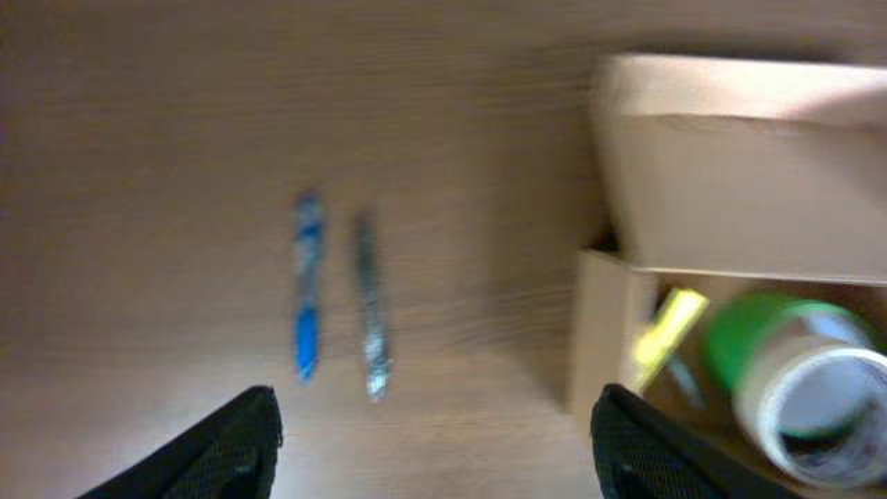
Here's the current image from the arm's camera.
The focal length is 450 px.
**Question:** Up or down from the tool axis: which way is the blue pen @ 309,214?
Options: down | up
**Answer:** down

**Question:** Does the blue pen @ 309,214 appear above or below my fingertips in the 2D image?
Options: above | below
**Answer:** above

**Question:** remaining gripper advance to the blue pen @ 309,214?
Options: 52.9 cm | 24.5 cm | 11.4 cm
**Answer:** 24.5 cm

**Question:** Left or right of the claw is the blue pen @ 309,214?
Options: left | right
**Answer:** left

